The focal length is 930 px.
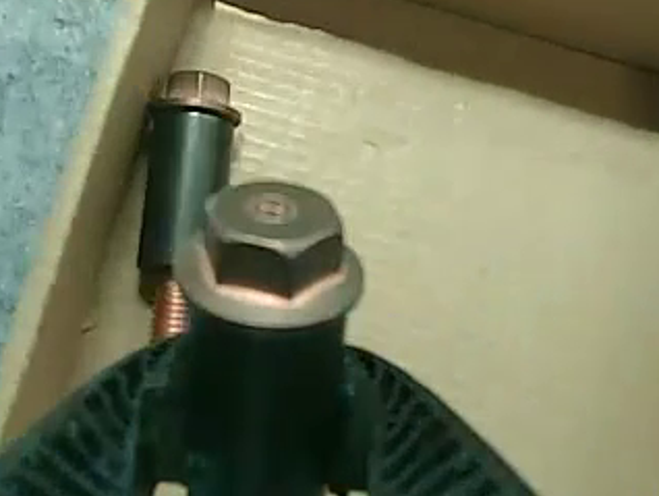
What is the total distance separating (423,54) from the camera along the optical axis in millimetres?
232

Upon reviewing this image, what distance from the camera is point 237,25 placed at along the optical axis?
0.226 meters

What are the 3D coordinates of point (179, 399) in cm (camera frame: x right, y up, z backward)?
(-1.8, -1.8, -11.3)

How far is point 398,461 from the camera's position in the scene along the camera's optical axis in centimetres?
10.2

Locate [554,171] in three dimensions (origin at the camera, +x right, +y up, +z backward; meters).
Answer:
(0.056, 0.019, -0.232)

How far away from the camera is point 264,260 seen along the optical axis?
0.327ft

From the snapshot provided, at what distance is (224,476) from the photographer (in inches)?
4.54

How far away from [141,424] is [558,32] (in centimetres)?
16.7

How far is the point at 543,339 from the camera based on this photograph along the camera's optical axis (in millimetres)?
224

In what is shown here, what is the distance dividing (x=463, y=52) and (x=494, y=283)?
59 millimetres

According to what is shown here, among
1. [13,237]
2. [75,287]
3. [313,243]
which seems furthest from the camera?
[13,237]

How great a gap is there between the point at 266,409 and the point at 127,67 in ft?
0.280

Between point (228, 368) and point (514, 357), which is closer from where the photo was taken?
point (228, 368)

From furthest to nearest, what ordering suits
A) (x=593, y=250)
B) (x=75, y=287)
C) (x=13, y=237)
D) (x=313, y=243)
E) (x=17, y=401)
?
(x=593, y=250), (x=13, y=237), (x=75, y=287), (x=17, y=401), (x=313, y=243)

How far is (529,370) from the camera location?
0.728ft

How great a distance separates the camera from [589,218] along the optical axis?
0.232m

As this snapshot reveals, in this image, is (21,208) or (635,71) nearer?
(21,208)

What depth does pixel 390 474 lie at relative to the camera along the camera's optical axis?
0.330 ft

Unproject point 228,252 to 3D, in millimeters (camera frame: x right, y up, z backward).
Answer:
(-11, 0, -100)

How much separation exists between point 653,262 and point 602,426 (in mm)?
42

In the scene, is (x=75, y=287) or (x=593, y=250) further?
(x=593, y=250)

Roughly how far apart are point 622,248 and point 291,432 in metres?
0.144

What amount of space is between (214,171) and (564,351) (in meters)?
0.093
